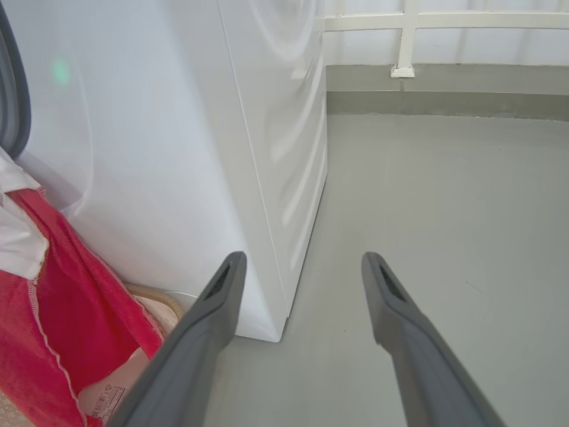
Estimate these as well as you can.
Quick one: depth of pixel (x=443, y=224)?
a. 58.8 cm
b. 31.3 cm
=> a
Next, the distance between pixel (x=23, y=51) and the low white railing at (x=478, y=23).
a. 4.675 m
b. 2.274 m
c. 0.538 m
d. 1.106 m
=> d
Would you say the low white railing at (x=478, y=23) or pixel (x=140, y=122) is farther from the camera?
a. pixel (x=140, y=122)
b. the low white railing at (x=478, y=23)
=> b
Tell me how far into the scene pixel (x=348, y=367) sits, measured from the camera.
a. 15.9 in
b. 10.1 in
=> a
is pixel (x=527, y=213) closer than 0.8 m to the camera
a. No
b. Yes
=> b
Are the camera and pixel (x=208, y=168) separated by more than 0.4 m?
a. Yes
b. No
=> b
